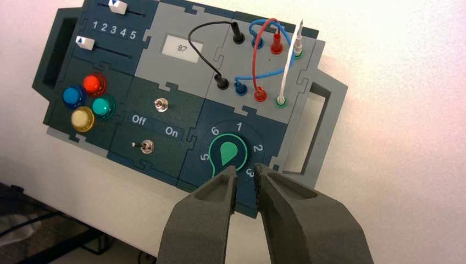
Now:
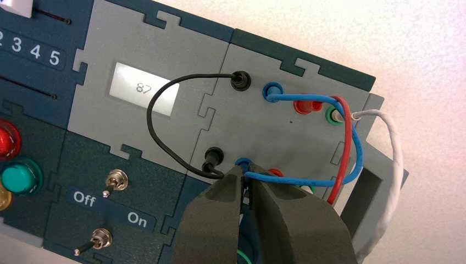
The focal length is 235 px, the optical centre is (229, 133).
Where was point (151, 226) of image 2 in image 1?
[180, 136]
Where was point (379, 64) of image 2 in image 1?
[336, 39]
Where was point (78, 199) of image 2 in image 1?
[135, 120]
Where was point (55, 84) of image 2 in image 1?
[131, 49]
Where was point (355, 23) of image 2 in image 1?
[317, 16]
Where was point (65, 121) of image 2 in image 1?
[133, 70]
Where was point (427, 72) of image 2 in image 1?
[369, 43]
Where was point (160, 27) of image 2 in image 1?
[193, 13]
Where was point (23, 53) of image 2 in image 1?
[116, 33]
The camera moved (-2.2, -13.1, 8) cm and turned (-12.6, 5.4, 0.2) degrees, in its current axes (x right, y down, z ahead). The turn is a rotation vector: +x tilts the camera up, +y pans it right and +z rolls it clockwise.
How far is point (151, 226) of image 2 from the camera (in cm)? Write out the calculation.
In image 1: (180, 136)
Lens distortion: small
With the camera's turn undone = (180, 136) rotated by (12.6, -5.4, -0.2) degrees = (155, 83)
Disparity in y = 83 − 226 = -143 px
Pixels from centre = 83 − 133 = -50 px
Depth = (focal length × move down − pixels from centre × move ahead) / disparity = (235 × (-13.1) − (-50) × 8) / (-143) = (-3078.5 − (-400)) / (-143) = -2678.5 / (-143) = 18.7 cm
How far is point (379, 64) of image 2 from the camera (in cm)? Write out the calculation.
In image 1: (336, 39)
Lens distortion: small
With the camera's turn undone = (336, 39) rotated by (12.6, -5.4, -0.2) degrees = (321, -23)
Disparity in y = -23 − 64 = -87 px
Pixels from centre = -23 − 133 = -156 px
Depth = (focal length × move down − pixels from centre × move ahead) / disparity = (235 × (-13.1) − (-156) × 8) / (-87) = (-3078.5 − (-1248)) / (-87) = -1830.5 / (-87) = 21.0 cm
